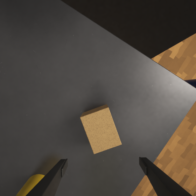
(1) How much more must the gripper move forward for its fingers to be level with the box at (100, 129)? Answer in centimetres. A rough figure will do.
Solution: 11
